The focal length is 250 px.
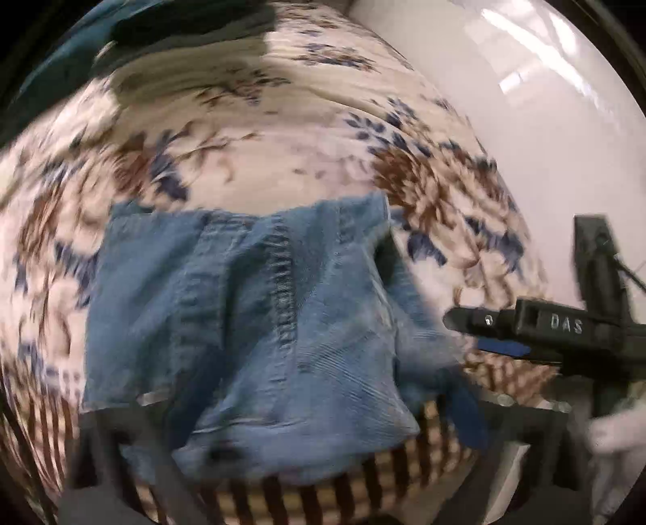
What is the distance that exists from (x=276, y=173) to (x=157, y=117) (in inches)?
8.90

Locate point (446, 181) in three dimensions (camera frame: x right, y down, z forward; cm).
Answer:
(17.1, -13.0, 30.0)

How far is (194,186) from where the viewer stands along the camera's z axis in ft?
0.70

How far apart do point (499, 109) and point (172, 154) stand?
1.839 feet

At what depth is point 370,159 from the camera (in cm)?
27.6

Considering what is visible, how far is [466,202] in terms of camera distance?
0.975 feet

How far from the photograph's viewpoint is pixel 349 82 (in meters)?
0.34

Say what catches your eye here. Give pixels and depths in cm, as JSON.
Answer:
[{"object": "cloth-covered desk", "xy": [283, 133], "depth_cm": 26.3}]

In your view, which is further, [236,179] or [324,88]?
[324,88]

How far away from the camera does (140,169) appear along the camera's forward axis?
20.7 centimetres

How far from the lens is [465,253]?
0.26 metres

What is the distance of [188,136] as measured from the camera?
0.770 ft

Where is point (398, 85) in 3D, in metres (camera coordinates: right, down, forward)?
(0.152, -0.392, 0.387)

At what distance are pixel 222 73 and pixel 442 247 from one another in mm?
442

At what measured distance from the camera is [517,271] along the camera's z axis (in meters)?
0.28

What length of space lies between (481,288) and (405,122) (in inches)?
11.15

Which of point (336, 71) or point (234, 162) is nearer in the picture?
point (234, 162)
